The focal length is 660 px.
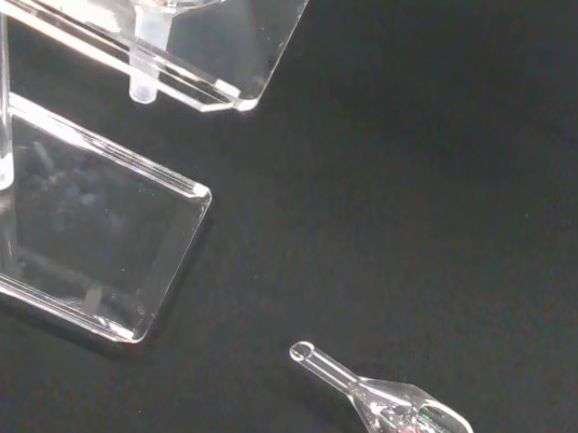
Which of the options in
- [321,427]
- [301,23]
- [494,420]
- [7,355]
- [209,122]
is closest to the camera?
[7,355]

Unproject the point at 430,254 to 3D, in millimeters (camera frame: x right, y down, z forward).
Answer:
(85, 23, 396)

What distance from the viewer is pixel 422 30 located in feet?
1.588

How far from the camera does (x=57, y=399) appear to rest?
293 millimetres

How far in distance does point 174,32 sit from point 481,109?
34.1 centimetres

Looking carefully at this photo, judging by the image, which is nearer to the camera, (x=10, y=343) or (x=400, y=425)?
(x=10, y=343)

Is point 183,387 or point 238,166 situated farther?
point 238,166

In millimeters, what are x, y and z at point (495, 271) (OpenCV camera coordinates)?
(125, 34, 407)

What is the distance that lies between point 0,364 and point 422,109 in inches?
11.90

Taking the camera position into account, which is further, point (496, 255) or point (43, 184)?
point (496, 255)

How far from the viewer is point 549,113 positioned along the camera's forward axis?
1.602 ft

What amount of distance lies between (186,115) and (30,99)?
8.5 centimetres

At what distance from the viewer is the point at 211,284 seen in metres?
0.342

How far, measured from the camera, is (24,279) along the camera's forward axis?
311 millimetres

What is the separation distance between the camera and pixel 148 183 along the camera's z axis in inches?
13.94

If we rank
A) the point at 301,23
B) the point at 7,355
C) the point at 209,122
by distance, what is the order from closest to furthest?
the point at 7,355
the point at 209,122
the point at 301,23

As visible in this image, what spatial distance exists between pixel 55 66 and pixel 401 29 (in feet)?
0.797

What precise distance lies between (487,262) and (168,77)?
0.292 m

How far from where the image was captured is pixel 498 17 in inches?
20.44

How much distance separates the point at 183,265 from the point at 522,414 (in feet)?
0.665

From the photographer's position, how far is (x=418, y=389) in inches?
13.18

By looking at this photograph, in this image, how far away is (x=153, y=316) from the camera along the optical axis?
1.059ft

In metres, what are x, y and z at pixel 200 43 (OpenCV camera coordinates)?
(-0.023, -0.045, 0.170)
